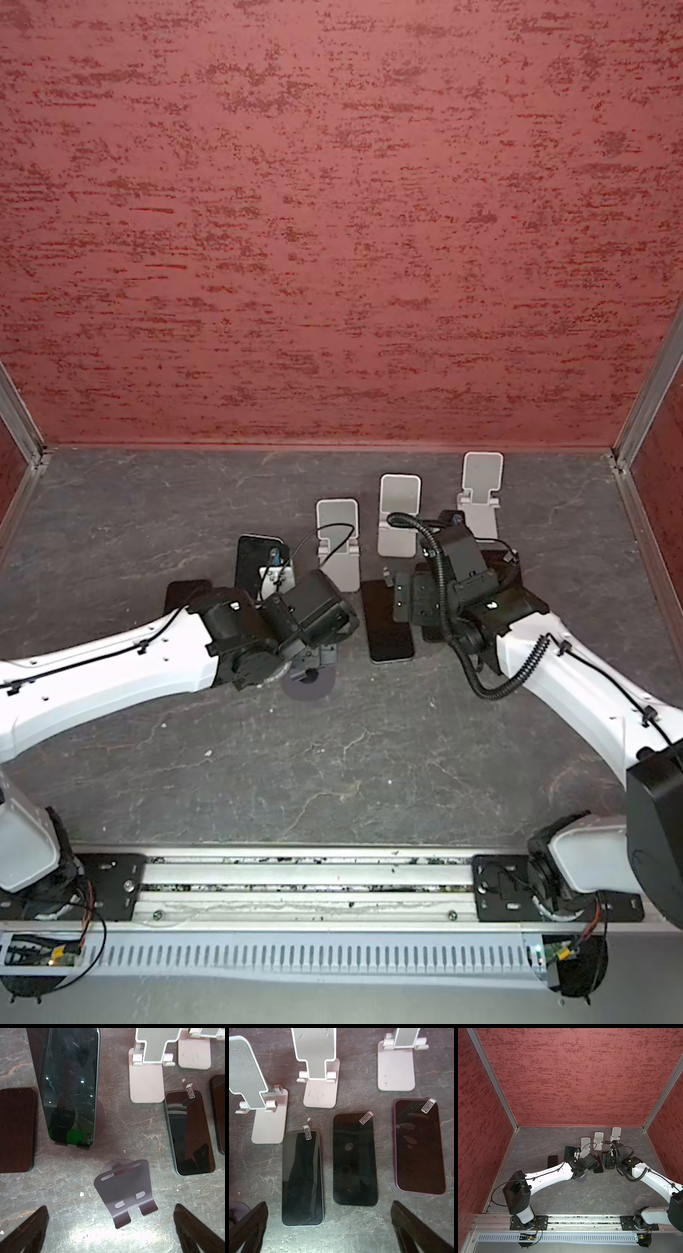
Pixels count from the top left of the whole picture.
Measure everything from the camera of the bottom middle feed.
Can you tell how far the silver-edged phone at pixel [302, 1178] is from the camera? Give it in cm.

22 cm

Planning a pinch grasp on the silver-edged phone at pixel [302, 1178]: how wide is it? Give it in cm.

7 cm

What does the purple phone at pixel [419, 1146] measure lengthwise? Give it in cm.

15 cm

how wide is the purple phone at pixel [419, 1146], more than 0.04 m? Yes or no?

yes

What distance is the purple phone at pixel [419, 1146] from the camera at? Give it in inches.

8 in

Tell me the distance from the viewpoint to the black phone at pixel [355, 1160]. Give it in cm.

22 cm

